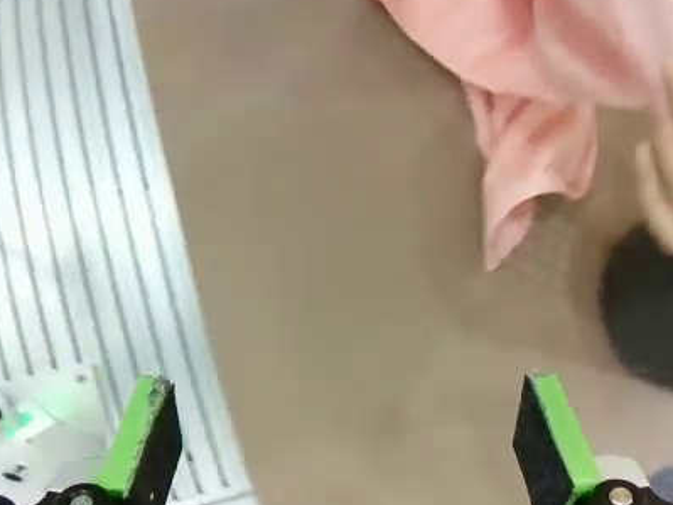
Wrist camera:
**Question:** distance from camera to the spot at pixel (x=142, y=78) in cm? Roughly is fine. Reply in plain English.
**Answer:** Looks like 67 centimetres.

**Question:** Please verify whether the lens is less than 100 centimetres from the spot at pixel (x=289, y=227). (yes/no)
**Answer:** Yes.

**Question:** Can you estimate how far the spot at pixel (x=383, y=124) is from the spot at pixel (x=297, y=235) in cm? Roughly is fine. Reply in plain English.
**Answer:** Somewhere around 14 centimetres.

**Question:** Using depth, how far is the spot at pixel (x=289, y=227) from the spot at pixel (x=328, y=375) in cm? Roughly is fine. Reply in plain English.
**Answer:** Close to 14 centimetres.

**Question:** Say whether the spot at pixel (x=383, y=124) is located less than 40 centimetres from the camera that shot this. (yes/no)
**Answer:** No.

